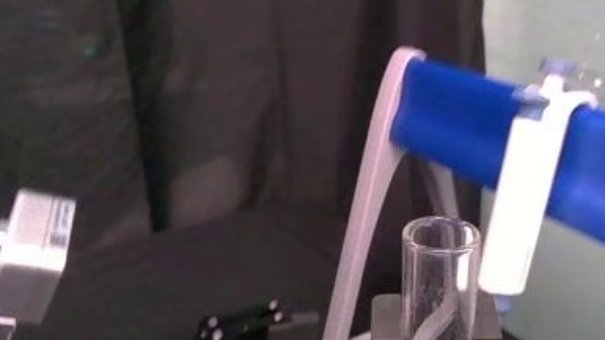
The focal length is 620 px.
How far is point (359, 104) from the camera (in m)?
0.866
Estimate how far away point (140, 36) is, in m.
0.705
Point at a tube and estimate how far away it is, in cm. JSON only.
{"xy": [447, 273], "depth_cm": 14.1}
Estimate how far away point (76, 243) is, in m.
0.728
